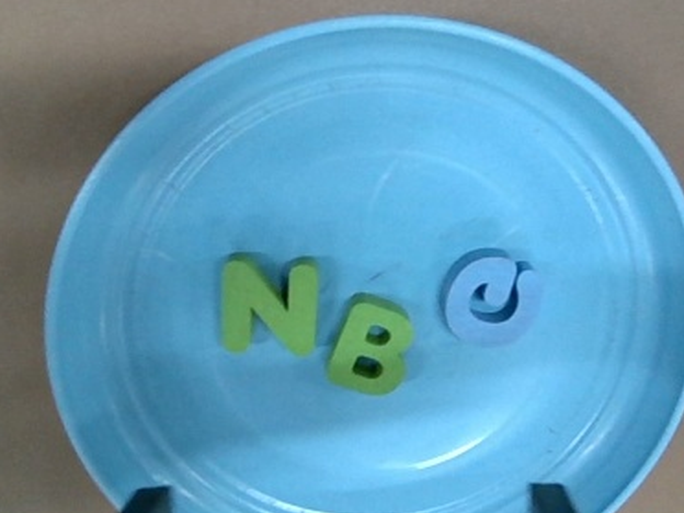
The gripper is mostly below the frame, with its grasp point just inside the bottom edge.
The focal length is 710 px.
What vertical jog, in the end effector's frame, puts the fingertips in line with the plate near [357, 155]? Up: 3.2 inches
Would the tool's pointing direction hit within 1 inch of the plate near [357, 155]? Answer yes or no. No
